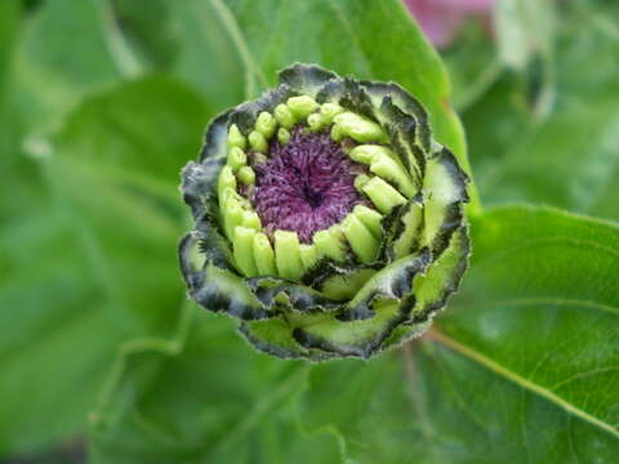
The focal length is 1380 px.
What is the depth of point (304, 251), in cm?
9.0
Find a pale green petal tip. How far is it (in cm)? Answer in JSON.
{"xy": [359, 128], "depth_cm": 9.3}
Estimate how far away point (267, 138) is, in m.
0.096
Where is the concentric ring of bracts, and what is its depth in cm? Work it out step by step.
Location: (329, 281)
Edge pixels: (187, 281), (466, 178)
Size in pixels = √((466 − 187)² + (281 − 178)²) = 297 px
Real size ≈ 2.0 cm
Distance from the camera = focal length × real size ÷ size in pixels = 1380 × 2.0 ÷ 297 = 9.3 cm
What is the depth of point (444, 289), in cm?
9.5
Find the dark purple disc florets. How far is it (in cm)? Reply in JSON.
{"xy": [304, 184], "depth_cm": 9.5}
